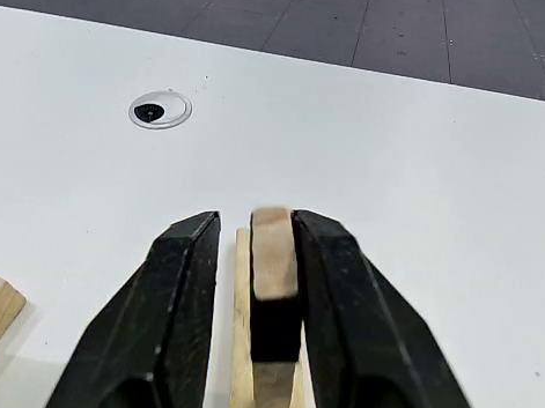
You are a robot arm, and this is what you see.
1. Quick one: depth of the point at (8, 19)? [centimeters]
42.9 cm
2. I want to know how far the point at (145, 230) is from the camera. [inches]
9.7 in
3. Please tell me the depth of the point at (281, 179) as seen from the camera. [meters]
0.287 m
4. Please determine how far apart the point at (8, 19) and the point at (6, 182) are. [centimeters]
30.1 cm
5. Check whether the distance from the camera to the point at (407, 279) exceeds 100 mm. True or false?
True
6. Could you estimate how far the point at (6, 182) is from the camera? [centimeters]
26.5 cm
